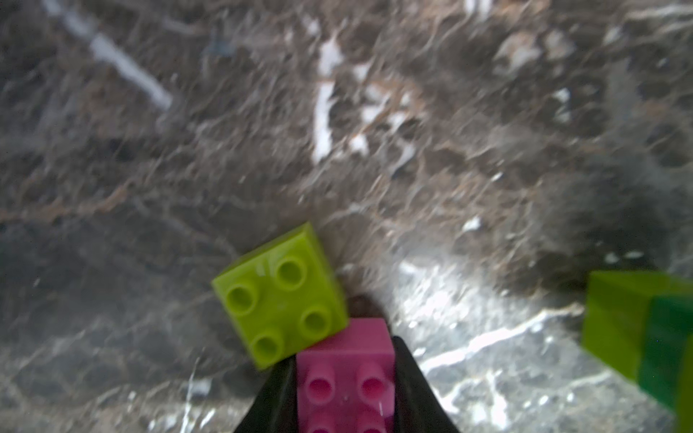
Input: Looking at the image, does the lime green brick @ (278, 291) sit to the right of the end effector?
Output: No.
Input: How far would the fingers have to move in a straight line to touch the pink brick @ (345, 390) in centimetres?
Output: Roughly 2.1 cm.
